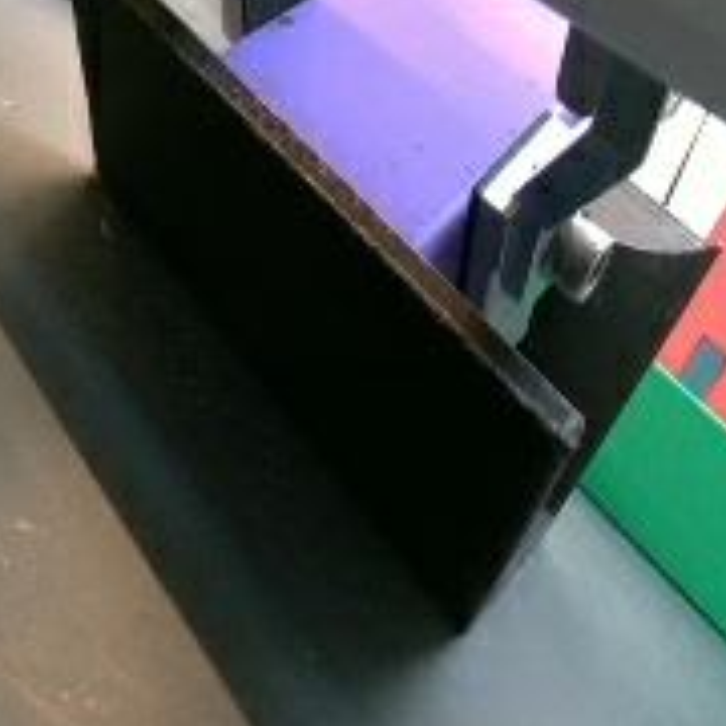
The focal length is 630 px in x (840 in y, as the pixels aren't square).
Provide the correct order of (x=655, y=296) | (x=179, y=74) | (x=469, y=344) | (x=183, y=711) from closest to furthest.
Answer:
(x=183, y=711)
(x=469, y=344)
(x=179, y=74)
(x=655, y=296)

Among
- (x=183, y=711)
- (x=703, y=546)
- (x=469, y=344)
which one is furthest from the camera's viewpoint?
(x=703, y=546)

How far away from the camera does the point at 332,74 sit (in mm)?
118

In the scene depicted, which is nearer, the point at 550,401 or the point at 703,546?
the point at 550,401

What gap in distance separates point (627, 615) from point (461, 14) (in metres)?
0.14

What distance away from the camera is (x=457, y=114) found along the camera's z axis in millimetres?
114

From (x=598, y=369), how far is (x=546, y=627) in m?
0.06

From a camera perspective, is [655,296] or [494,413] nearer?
[494,413]

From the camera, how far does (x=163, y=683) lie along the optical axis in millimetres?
64

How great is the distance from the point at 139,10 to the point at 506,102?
6.9cm

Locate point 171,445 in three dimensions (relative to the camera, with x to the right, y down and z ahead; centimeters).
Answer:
(-2.9, 0.9, 9.5)

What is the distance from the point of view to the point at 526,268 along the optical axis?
4.19 inches

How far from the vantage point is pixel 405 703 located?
0.09m

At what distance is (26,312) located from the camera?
93 mm

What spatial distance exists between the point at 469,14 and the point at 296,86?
0.134 ft

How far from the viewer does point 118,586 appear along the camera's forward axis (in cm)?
6.9

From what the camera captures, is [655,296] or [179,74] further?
[655,296]

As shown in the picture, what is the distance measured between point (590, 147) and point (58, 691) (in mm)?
86

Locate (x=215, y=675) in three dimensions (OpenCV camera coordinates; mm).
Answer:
(-16, 26, 69)

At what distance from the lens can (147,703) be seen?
0.201ft

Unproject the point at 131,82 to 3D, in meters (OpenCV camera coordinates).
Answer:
(-0.046, -0.042, 0.123)

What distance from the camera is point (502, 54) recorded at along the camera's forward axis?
12.4 cm

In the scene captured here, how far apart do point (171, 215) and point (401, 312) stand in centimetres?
6.3
